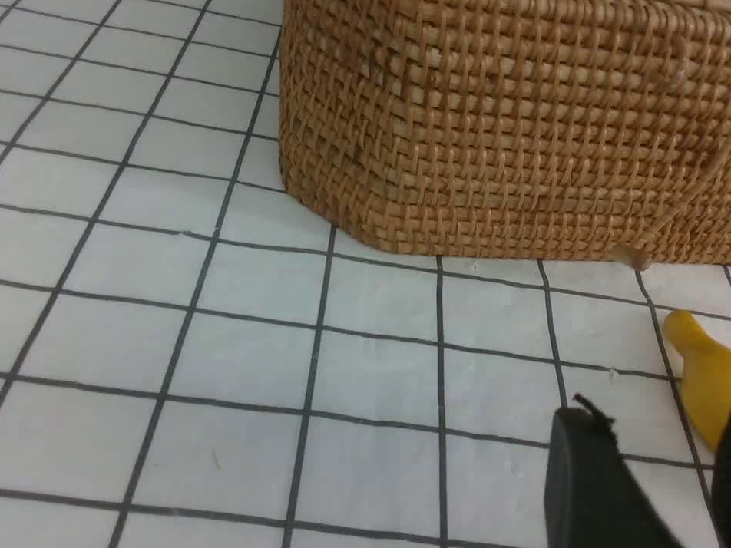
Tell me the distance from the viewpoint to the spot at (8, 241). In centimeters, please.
about 26.2 centimeters

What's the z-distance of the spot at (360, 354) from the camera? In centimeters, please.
about 25.2 centimeters

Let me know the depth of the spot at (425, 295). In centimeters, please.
about 27.8 centimeters

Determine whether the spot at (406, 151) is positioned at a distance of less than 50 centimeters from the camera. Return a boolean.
true

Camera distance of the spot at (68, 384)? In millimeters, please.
about 224 millimeters

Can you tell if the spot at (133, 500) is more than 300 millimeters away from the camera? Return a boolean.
false

